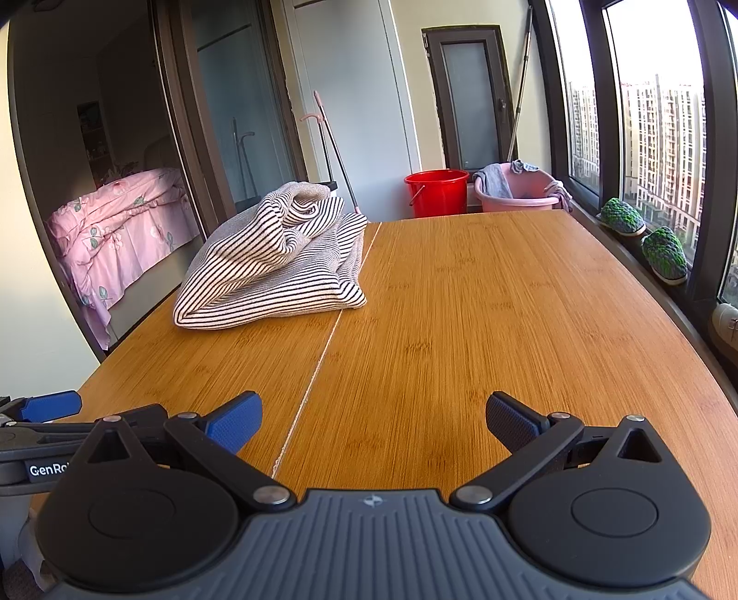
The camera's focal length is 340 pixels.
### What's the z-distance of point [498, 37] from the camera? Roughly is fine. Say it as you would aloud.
One hundred thirty-two centimetres.

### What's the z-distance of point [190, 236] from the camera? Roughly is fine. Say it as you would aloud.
One hundred seventy-three centimetres.

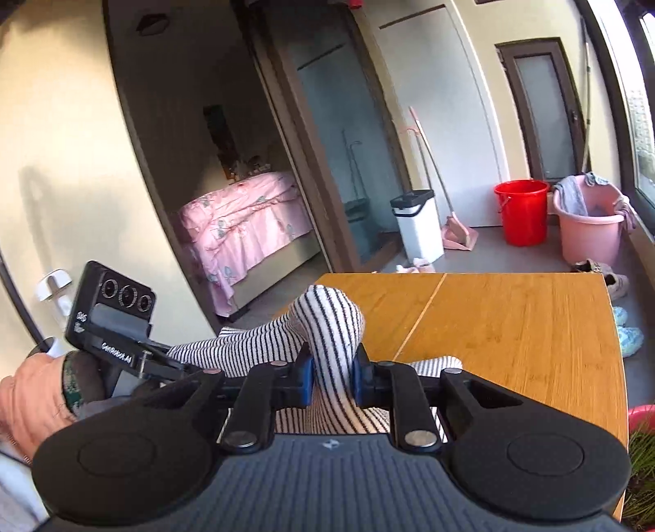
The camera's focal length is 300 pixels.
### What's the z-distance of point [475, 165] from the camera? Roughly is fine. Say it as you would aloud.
One hundred sixty-eight centimetres.

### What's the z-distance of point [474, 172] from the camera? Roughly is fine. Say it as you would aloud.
One hundred seventy-one centimetres.

